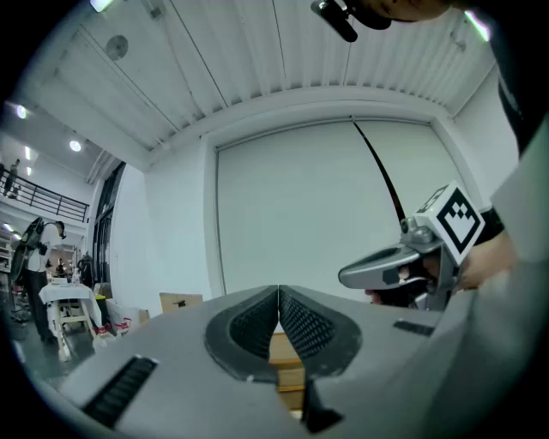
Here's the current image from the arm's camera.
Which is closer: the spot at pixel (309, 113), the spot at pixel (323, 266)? spot at pixel (323, 266)
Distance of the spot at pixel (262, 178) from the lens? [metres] 1.24
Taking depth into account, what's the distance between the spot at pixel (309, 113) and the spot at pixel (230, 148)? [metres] 1.02
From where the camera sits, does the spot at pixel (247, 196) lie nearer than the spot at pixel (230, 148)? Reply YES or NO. YES
